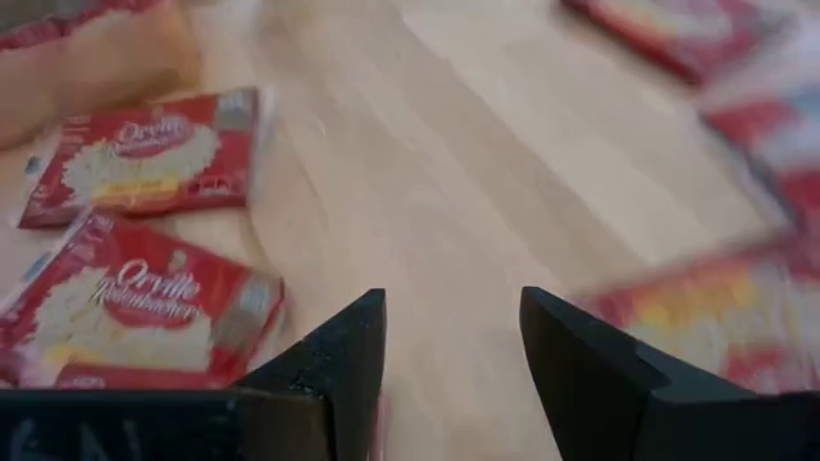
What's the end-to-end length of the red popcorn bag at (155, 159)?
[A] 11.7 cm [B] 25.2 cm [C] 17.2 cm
C
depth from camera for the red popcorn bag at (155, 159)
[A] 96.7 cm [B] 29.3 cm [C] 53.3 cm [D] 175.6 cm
B
